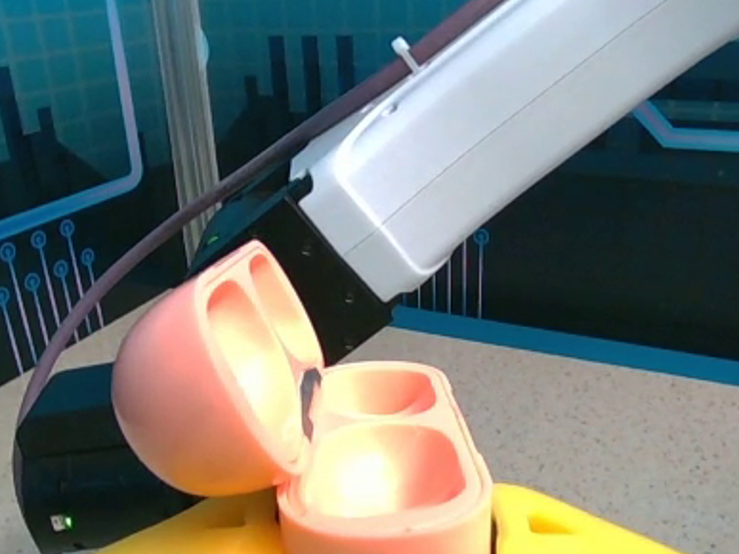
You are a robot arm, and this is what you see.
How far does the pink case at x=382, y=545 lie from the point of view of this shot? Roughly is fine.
Depth: 7 cm.
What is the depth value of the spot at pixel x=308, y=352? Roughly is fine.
Around 10 cm.
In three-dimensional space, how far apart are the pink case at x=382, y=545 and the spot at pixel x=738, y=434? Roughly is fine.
I'd say 62 cm.
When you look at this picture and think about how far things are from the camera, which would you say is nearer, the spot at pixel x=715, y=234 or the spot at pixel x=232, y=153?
The spot at pixel x=715, y=234 is the nearer one.
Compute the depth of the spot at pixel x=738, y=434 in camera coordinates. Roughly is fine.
It's 60 cm away.
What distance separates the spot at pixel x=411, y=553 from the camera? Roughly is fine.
The spot at pixel x=411, y=553 sits about 7 cm away.
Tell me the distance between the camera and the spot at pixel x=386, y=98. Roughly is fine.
25 cm, roughly.
